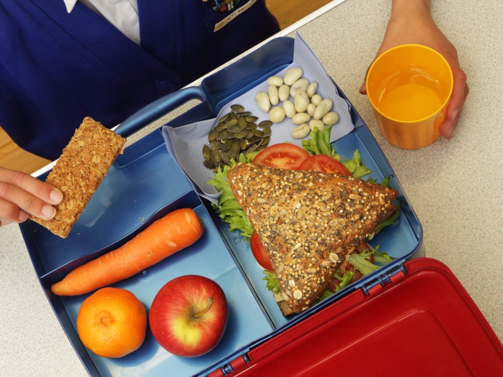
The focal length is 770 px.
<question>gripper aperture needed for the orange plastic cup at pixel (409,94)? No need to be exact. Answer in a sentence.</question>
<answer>In reality, the orange plastic cup at pixel (409,94) is 74mm wide.</answer>
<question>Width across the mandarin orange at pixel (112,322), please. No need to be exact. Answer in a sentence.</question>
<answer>A gripper closing on the mandarin orange at pixel (112,322) needs an opening of about 63mm.</answer>
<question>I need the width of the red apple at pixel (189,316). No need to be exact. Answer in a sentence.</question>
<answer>For the red apple at pixel (189,316), the width is 68mm.</answer>
